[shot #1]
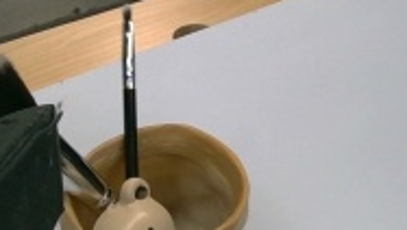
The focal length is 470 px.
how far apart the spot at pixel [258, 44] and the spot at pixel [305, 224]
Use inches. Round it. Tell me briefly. Roughly 7 inches.
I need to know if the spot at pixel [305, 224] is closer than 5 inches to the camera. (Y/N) N.
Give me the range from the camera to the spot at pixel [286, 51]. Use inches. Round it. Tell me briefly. The camera is 16 inches from the spot at pixel [286, 51].
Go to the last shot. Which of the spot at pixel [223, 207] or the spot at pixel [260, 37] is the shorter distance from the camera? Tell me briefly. That's the spot at pixel [223, 207].
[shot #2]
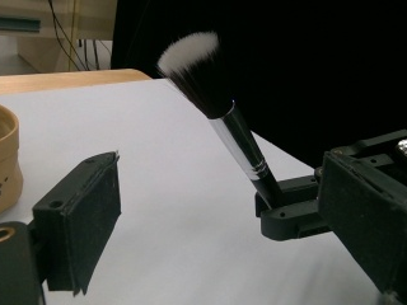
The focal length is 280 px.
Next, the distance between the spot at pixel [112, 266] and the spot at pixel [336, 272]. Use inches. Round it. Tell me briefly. The distance is about 9 inches.
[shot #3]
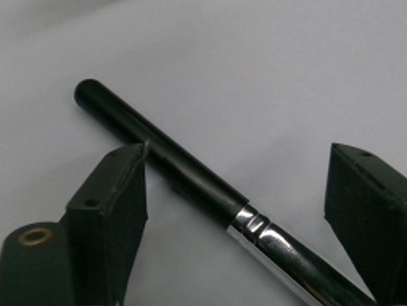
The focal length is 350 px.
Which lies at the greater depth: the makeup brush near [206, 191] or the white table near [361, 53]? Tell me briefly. The white table is further away.
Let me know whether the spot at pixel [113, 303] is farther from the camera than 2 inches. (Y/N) Y.
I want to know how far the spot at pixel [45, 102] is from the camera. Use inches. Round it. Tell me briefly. I'd estimate 5 inches.
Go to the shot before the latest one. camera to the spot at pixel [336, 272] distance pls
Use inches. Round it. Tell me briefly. Roughly 12 inches from the viewpoint.
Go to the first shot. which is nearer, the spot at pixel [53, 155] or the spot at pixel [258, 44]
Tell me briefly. Closer: the spot at pixel [53, 155]
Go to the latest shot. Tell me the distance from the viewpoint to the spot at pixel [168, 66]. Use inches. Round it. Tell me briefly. Somewhere near 6 inches.
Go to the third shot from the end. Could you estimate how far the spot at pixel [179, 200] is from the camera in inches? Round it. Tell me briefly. 9 inches or so.
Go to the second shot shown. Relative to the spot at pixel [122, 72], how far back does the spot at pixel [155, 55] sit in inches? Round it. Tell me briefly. by 34 inches
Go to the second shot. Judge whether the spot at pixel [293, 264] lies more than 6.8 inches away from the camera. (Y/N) Y.
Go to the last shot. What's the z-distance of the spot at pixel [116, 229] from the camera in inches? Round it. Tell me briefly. That's 3 inches.
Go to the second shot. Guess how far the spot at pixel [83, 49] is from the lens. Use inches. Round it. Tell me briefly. Roughly 64 inches from the viewpoint.
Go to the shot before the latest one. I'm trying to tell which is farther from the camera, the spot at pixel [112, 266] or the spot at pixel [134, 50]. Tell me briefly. The spot at pixel [134, 50] is the farther one.
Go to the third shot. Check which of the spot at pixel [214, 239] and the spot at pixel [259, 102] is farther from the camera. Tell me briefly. My answer is the spot at pixel [259, 102].
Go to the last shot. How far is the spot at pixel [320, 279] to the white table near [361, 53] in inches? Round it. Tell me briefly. ~4 inches
